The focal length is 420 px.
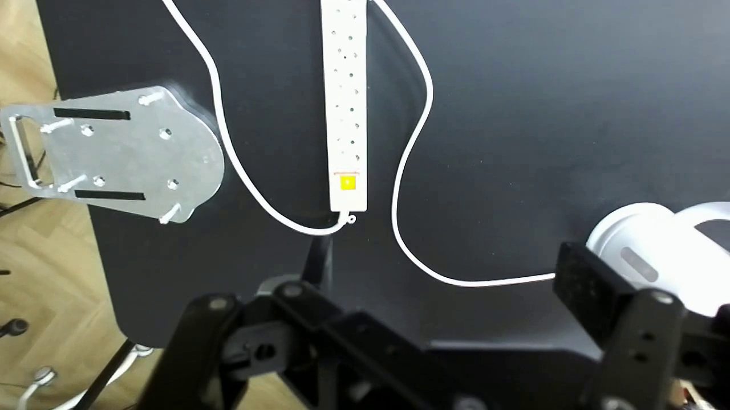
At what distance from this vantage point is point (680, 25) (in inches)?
19.91

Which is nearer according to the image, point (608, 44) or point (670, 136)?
point (608, 44)

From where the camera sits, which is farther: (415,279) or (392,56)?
(415,279)

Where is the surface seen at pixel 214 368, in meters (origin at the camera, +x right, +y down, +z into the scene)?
(-0.032, 0.033, 0.087)

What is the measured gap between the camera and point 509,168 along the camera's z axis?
58.2cm

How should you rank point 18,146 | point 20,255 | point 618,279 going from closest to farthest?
point 618,279
point 18,146
point 20,255

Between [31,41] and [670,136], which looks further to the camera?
[31,41]

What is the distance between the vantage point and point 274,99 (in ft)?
1.782

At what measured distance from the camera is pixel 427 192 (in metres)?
0.597

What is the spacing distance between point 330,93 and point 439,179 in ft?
0.633

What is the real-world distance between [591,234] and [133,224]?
0.675m

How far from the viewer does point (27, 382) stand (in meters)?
1.705

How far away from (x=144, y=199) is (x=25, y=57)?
1015 mm

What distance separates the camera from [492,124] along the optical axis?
55.6cm

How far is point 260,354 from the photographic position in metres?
0.114

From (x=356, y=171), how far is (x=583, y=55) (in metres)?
0.317

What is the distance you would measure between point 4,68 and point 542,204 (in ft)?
4.914

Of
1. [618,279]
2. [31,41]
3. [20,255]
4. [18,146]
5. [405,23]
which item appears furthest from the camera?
[20,255]

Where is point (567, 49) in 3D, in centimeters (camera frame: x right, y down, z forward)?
(24.7, -19.5, 51.7)

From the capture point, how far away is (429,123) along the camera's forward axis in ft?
1.825

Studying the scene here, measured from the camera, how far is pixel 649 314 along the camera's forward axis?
0.106 metres

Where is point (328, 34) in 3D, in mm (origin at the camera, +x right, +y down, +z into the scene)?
(-46, -201, 486)

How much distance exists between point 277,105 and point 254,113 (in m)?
0.033
